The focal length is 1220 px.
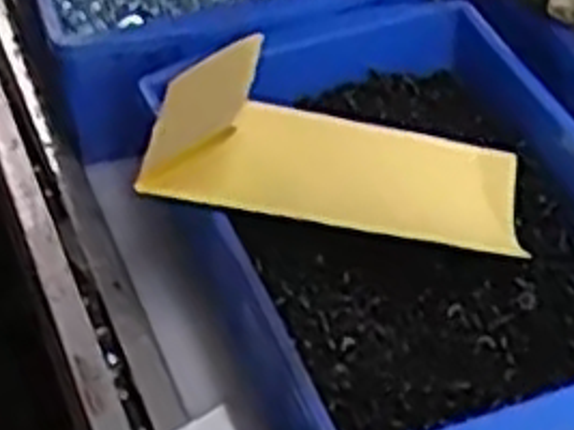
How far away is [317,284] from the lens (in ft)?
1.71

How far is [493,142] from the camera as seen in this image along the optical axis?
0.57 m

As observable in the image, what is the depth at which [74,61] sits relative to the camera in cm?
57.1

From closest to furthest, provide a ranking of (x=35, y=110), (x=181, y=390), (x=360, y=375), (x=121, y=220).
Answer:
(x=360, y=375)
(x=181, y=390)
(x=121, y=220)
(x=35, y=110)

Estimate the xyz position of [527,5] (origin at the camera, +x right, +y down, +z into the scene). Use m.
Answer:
(0.113, -0.098, 0.570)

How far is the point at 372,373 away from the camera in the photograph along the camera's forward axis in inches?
19.08

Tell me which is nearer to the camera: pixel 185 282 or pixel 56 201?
pixel 185 282

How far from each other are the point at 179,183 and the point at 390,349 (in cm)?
10.9

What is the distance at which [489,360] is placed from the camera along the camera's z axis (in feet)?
1.68

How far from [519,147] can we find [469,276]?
0.249ft

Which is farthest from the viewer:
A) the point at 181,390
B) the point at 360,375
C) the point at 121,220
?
the point at 121,220

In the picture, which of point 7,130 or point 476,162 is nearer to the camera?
point 476,162

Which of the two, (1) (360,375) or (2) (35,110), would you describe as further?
(2) (35,110)

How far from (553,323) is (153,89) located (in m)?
0.21

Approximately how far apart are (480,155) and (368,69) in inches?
3.14

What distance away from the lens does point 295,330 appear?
51.6 centimetres

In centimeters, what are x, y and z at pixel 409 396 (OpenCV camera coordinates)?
(4.7, 7.0, 47.7)

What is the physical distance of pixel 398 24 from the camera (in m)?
0.60

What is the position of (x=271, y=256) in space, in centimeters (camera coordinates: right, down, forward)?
(-0.6, 1.8, 51.6)

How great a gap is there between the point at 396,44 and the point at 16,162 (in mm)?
203

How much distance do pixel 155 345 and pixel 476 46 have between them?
0.21 m

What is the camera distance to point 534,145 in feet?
1.85

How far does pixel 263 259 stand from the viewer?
0.52 meters
